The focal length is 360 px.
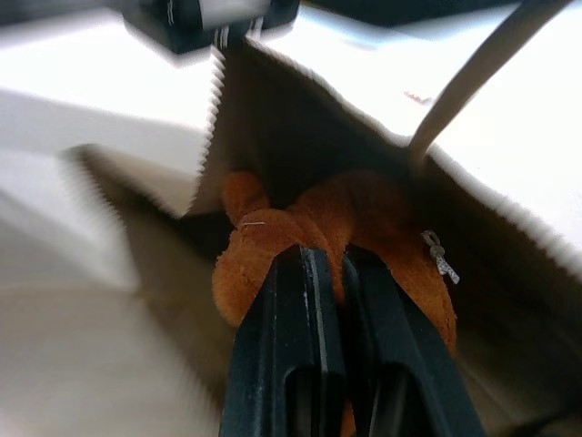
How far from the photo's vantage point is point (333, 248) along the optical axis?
96 mm

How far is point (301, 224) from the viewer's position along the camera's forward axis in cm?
10.4

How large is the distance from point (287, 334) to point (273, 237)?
44mm

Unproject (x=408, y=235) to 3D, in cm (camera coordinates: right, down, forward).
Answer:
(3.6, 0.5, 10.6)

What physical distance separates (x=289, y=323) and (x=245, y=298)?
0.118ft

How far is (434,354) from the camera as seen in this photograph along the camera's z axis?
0.199ft

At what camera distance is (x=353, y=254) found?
0.269ft

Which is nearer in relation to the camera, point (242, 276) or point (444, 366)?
point (444, 366)

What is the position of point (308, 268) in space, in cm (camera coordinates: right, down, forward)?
(0.5, 1.1, 7.8)

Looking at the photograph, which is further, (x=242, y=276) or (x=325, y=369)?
(x=242, y=276)

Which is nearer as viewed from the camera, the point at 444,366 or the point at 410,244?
the point at 444,366

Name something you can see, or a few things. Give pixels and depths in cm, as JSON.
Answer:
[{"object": "brown toy", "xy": [383, 228], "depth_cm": 10.5}]

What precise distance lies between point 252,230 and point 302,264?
0.032 meters

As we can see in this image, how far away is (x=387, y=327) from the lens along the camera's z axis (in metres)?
0.063

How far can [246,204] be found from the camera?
0.413 ft

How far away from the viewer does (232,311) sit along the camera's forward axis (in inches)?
3.94

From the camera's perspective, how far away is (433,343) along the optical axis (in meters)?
0.062

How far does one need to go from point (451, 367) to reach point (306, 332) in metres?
0.025
